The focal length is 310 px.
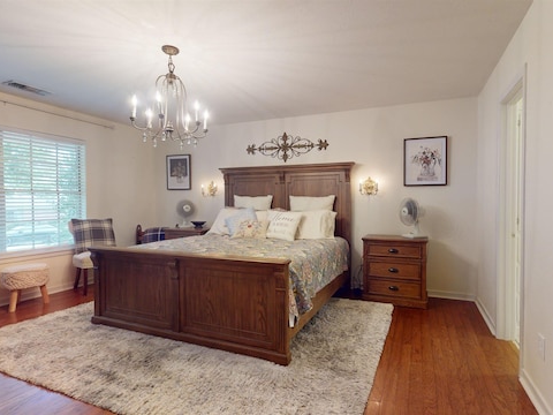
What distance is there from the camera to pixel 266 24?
2152 millimetres

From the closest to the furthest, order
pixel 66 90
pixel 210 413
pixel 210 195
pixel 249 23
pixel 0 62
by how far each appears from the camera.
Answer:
1. pixel 210 413
2. pixel 249 23
3. pixel 0 62
4. pixel 66 90
5. pixel 210 195

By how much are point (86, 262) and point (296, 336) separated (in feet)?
9.60

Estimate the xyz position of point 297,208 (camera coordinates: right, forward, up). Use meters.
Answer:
(0.31, 4.31, -0.01)

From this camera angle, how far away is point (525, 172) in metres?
1.95

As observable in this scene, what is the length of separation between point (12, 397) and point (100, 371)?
1.50 ft

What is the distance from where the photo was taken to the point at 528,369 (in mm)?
1871

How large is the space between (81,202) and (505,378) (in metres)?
5.19

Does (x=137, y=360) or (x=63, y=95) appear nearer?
(x=137, y=360)

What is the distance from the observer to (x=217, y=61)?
2.75 m

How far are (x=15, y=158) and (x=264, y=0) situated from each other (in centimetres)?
373

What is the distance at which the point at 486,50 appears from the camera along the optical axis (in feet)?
8.01

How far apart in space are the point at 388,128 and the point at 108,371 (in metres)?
3.83

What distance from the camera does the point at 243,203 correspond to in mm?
4668

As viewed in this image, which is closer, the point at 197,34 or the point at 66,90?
the point at 197,34

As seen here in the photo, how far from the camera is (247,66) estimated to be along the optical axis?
2838mm

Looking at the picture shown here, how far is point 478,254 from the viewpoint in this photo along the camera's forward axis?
3.46 metres

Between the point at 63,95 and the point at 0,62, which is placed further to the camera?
the point at 63,95

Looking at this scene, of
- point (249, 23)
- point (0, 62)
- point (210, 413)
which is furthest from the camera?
point (0, 62)

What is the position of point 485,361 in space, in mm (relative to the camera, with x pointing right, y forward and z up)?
(1550, 2228, -1138)

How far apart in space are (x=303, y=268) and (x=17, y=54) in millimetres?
2951

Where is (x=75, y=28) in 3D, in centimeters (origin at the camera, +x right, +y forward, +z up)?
(-139, 226, 124)
